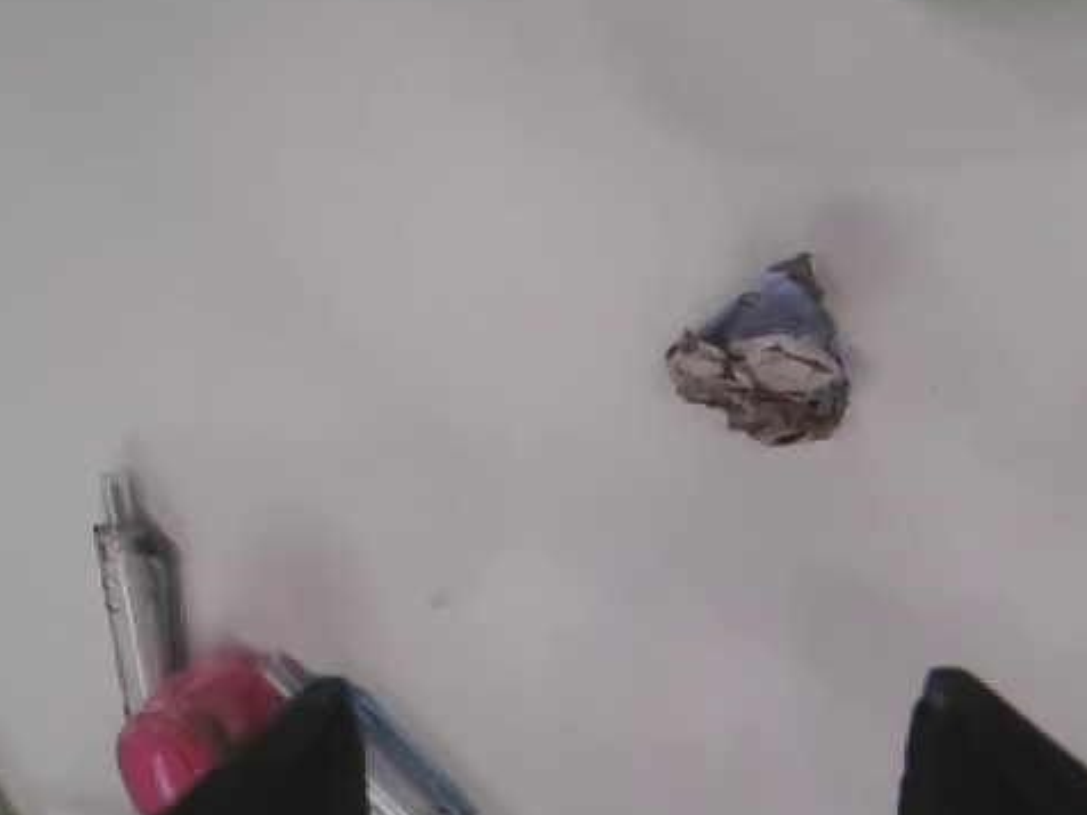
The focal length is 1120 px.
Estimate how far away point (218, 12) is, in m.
0.244
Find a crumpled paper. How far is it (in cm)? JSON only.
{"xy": [763, 361], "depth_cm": 21.6}
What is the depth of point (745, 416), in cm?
22.4
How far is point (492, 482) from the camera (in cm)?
25.0
